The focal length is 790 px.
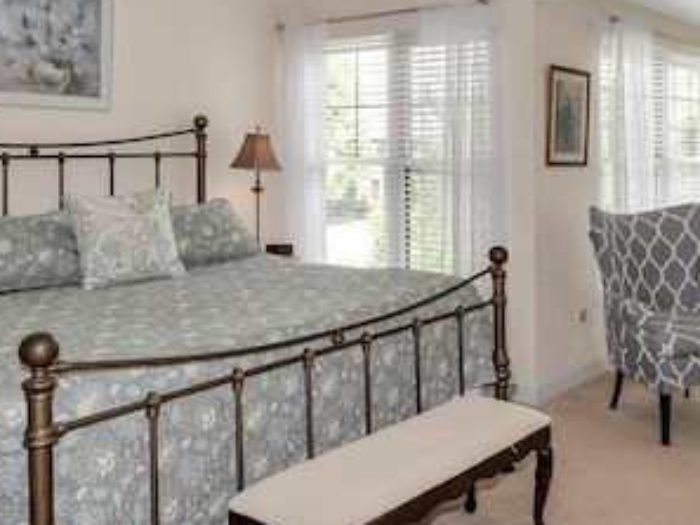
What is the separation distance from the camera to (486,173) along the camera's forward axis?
4377 millimetres

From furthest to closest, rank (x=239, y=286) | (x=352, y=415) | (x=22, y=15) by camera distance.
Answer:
1. (x=22, y=15)
2. (x=239, y=286)
3. (x=352, y=415)

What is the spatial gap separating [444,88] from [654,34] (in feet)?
5.62

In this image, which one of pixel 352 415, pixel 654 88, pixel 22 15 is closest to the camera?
pixel 352 415

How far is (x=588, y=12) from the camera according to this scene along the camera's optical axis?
14.9 feet

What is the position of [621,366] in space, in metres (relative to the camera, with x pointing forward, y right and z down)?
(4.15, 1.45, 0.55)

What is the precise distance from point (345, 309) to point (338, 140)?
8.06ft

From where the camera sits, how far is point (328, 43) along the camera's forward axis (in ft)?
16.6

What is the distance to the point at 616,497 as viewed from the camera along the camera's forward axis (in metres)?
3.18

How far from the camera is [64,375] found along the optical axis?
2.09 m

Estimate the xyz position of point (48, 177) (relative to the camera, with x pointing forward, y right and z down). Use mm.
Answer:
(4302, -1529, -450)

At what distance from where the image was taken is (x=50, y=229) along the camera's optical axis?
11.9 feet

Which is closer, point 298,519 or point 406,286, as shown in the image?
point 298,519

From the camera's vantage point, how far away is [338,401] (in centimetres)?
278

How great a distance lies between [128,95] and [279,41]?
1.19m

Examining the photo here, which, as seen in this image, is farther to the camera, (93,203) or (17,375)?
(93,203)

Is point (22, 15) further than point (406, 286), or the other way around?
point (22, 15)

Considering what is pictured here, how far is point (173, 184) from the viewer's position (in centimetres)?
482

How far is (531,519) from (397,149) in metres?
2.48

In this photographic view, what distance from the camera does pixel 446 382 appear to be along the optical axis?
3284 millimetres

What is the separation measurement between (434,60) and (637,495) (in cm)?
260

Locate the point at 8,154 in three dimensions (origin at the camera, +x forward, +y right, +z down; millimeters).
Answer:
(4111, -1651, -545)

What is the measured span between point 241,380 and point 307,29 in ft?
10.9
